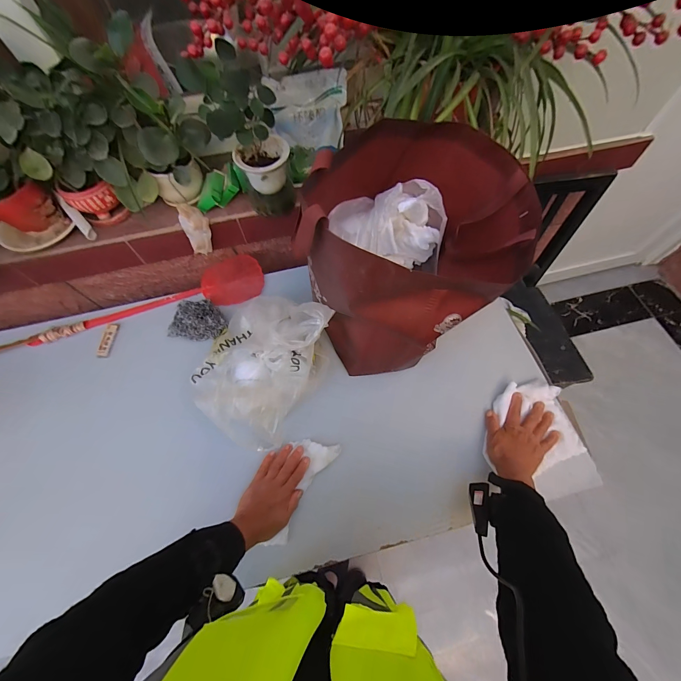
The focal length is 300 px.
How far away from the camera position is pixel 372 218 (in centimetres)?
46.5

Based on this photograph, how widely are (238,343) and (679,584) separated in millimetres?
1792

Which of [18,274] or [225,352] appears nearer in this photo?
[225,352]

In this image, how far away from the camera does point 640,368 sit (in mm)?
1404

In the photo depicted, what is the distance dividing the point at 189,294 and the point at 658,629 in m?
1.922

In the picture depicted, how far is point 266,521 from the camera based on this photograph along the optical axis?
477 mm

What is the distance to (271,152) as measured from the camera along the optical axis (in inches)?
23.29

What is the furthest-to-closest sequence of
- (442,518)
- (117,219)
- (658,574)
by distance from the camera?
(658,574), (117,219), (442,518)

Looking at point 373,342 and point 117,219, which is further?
point 117,219

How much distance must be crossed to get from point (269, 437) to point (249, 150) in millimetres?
537

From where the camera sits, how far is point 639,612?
1.102 m

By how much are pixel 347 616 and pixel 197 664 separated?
0.150m

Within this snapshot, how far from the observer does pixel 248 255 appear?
77.7 centimetres

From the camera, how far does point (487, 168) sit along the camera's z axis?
1.469 ft

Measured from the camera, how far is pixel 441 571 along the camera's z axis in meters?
1.044

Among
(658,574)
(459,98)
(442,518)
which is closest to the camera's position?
(459,98)

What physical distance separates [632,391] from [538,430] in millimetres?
1274

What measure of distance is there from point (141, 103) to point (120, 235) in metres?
0.272

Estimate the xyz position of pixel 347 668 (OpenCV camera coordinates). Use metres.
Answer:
(0.005, 0.250, 0.229)

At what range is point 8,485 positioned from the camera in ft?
2.642

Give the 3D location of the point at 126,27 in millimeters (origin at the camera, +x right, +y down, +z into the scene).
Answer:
(-322, -471, 452)

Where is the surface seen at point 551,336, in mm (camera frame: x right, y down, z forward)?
(692, -13, 982)

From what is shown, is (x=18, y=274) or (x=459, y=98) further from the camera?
(x=18, y=274)
